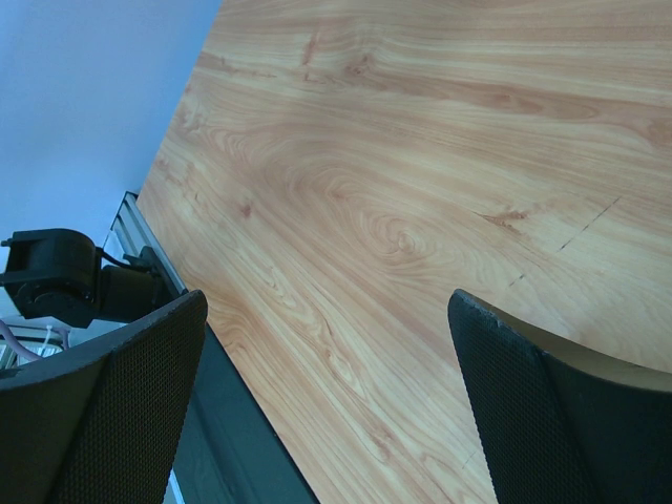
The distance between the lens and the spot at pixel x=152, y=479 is 4 in.
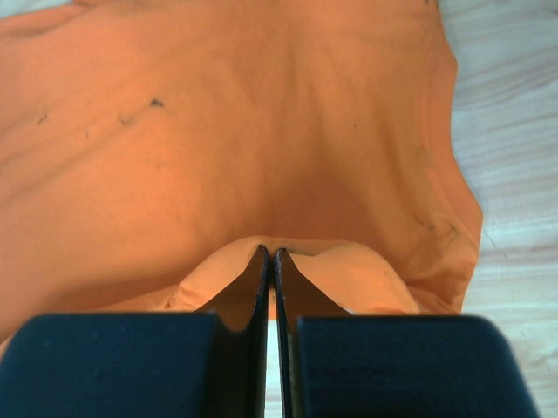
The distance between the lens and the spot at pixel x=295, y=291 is 4 in.
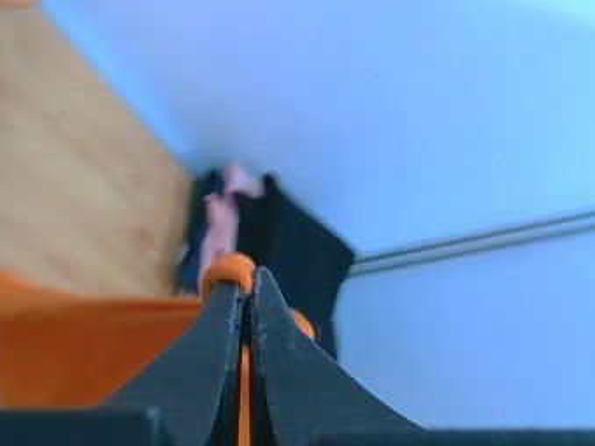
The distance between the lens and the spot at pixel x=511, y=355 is 40 in.
